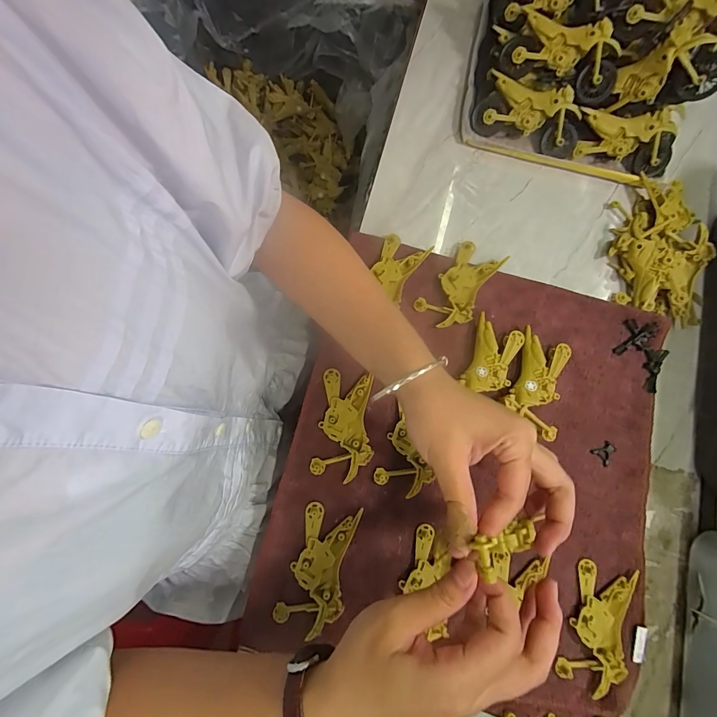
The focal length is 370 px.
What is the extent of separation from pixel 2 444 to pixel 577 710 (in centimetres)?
44.7

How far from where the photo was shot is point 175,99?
0.597 ft

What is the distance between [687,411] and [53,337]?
52.8 cm

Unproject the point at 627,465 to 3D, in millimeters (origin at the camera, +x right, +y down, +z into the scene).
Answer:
(260, 104, 355)

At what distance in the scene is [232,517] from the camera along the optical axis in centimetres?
33.8

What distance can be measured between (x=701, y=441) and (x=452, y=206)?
346mm

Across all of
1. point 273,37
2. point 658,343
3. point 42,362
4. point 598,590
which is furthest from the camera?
point 273,37

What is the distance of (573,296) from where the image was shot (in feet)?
1.262

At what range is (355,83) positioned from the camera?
0.687 m

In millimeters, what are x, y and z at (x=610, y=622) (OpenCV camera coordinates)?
(219, 229, 319)

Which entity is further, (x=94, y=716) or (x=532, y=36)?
(x=532, y=36)

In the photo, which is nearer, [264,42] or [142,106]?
[142,106]

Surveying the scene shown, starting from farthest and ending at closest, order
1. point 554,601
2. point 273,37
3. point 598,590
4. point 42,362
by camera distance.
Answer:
point 273,37 → point 598,590 → point 554,601 → point 42,362

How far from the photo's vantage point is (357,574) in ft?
1.069

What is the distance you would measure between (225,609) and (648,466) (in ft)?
1.529

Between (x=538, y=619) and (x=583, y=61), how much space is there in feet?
1.642

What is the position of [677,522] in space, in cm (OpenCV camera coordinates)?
(30.9, 15.9, 35.5)

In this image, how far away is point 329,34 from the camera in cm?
62.7

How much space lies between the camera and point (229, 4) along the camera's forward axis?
0.621 metres

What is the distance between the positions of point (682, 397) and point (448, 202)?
32.1cm

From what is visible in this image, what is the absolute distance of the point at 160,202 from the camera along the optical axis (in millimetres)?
203

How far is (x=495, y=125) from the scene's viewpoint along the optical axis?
1.356ft
